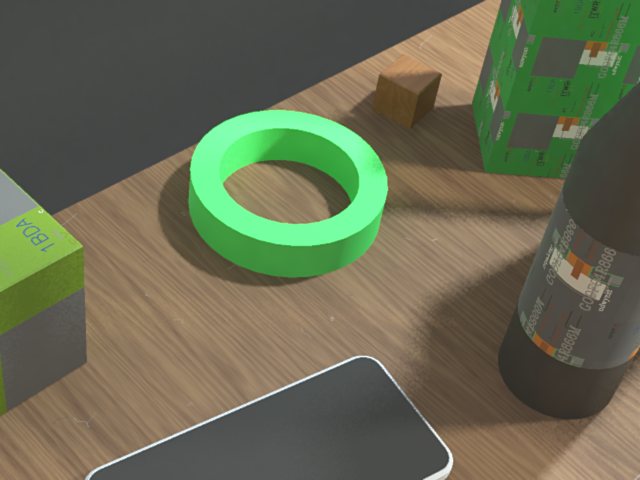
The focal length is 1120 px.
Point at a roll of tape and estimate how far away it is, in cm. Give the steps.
Pixel: (276, 239)
Edge pixels: (189, 194), (385, 194)
Span in the image = 385 − 189 = 196 px
Physical span ≈ 10.4 cm
Distance from the camera = focal length × physical span / span in the image = 1120 × 10.4 / 196 = 59.4 cm
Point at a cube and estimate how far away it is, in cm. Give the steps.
Pixel: (406, 91)
Edge pixels: (392, 118), (420, 63)
Span in the image = √((420 − 392)² + (118 − 63)²) = 62 px
Physical span ≈ 3.7 cm
Distance from the camera = focal length × physical span / span in the image = 1120 × 3.7 / 62 = 66.8 cm
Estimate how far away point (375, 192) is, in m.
0.60
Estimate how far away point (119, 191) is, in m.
0.61
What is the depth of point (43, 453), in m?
0.49
